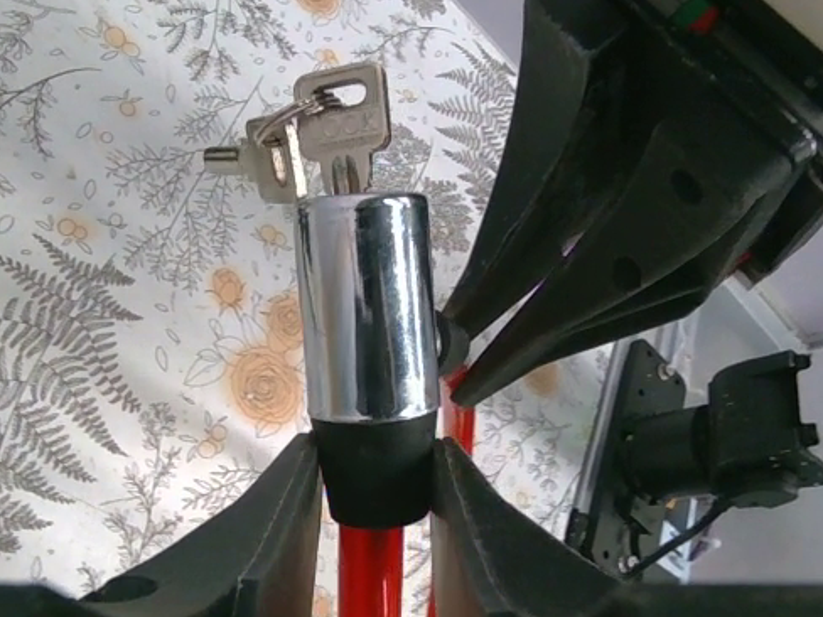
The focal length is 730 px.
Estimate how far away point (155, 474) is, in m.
0.338
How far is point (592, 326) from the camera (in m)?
0.202
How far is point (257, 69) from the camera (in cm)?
43.8
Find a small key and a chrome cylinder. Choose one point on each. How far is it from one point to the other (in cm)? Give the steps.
Small key: pixel (346, 128), depth ≈ 10.8 cm
Chrome cylinder: pixel (361, 233), depth ≈ 11.0 cm
Gap in the image plane ≈ 1.6 cm
Depth gap = 11.0 - 10.8 = 0.2 cm
Total distance = √(gap in the image plane² + depth gap²) = √(1.6² + 0.2²) = 1.6 cm
